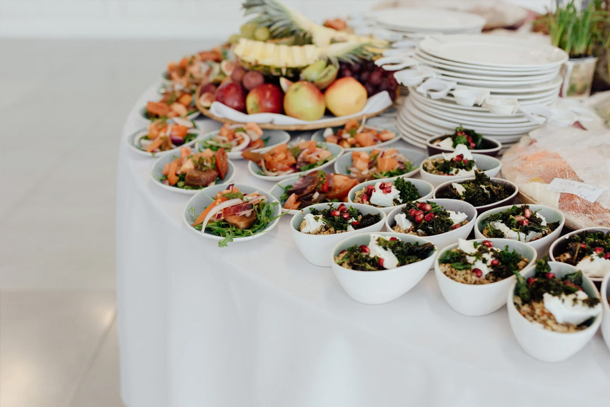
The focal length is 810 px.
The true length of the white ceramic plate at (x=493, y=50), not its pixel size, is 254 mm.
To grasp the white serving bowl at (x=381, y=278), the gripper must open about 108 mm.
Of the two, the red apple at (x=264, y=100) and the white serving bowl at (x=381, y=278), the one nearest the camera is the white serving bowl.
